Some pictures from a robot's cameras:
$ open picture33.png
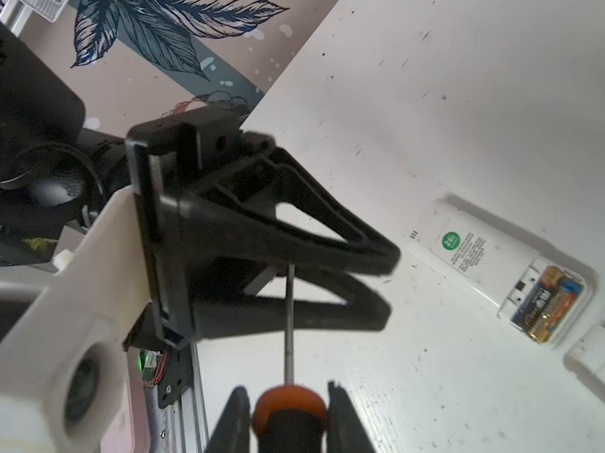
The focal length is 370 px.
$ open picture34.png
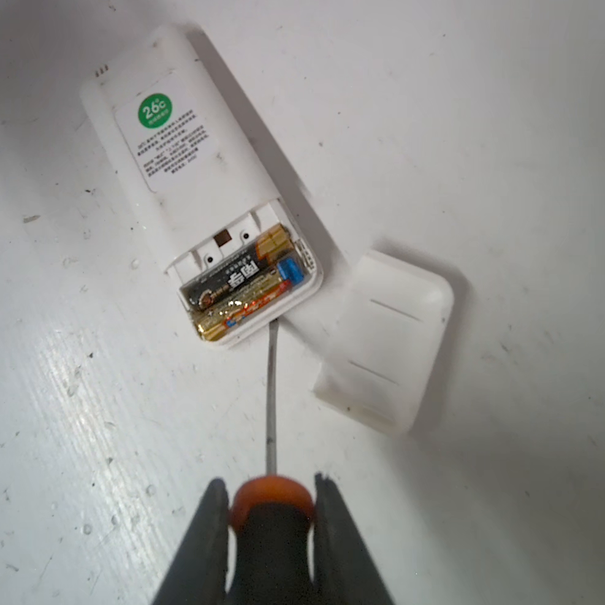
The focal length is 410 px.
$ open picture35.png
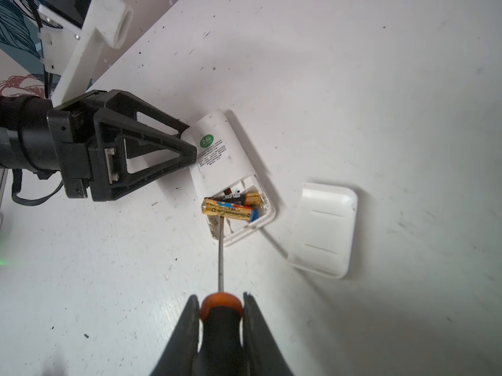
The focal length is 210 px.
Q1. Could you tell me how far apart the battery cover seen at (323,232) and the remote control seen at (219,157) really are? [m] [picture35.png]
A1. 0.098

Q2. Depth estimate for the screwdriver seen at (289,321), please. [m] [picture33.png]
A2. 0.140

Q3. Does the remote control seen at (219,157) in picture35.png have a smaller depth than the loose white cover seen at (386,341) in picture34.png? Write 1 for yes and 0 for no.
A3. 0

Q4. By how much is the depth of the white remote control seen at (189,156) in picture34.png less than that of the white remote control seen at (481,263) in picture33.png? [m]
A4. 0.121

